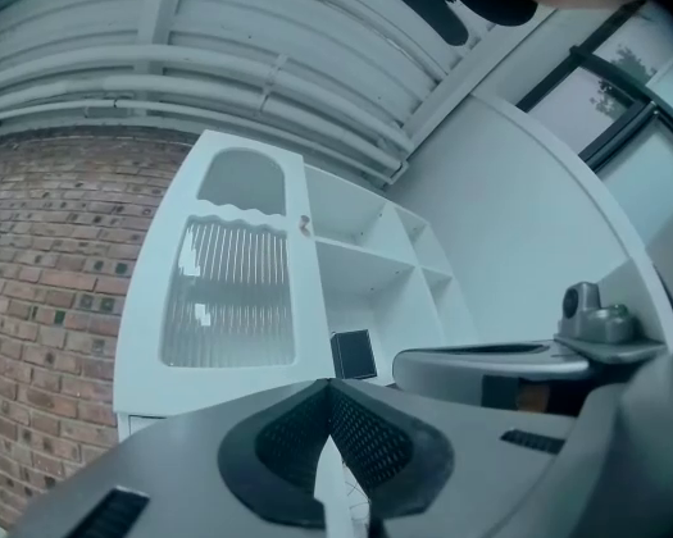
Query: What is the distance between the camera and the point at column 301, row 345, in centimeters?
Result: 26.8
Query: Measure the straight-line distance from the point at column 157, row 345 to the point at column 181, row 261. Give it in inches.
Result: 4.9
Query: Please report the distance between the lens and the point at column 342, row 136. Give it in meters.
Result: 1.036
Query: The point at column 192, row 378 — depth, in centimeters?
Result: 17.4
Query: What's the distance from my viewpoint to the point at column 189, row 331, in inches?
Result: 8.0
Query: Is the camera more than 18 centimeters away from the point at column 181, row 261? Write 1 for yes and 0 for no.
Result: 1
